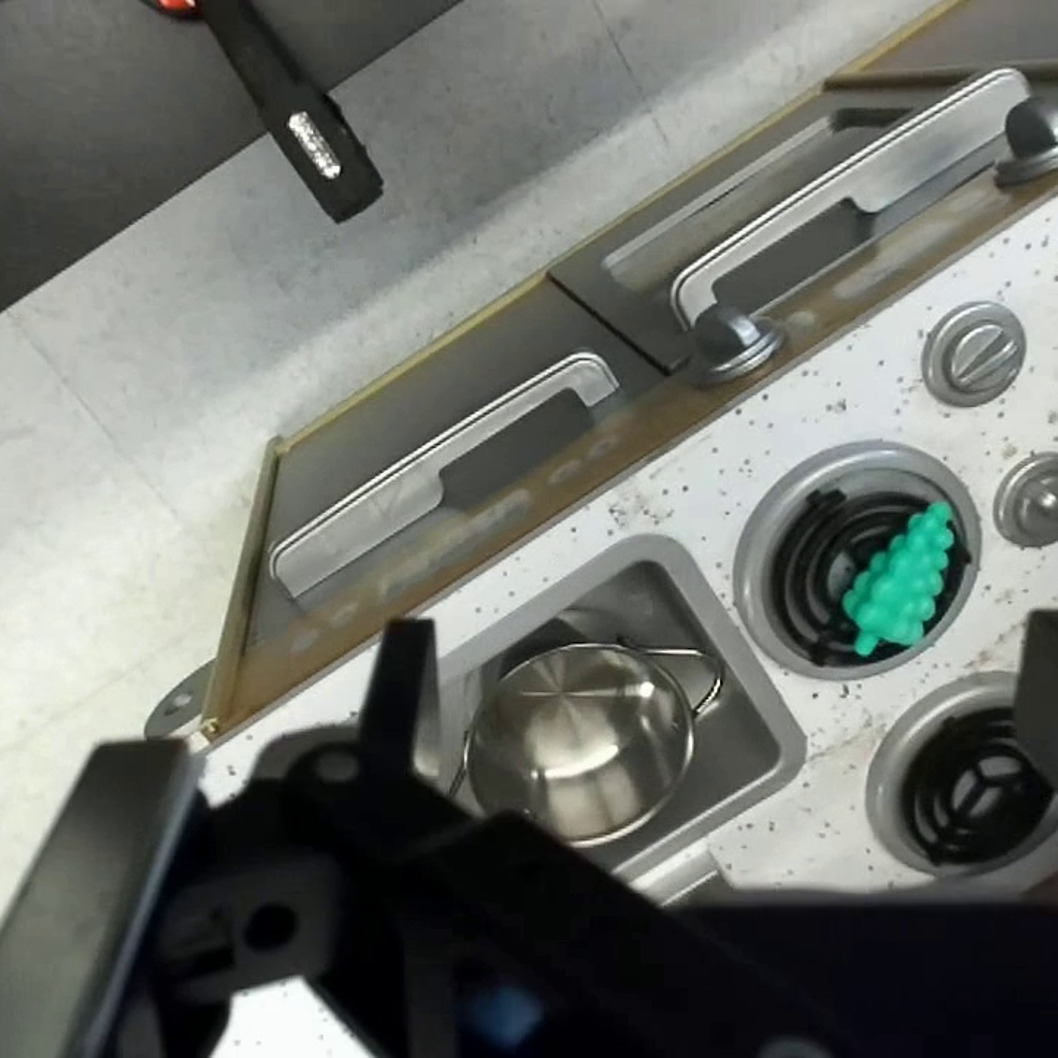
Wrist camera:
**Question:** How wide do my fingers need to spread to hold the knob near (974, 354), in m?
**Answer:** 0.051

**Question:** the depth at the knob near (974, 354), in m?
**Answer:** 0.541

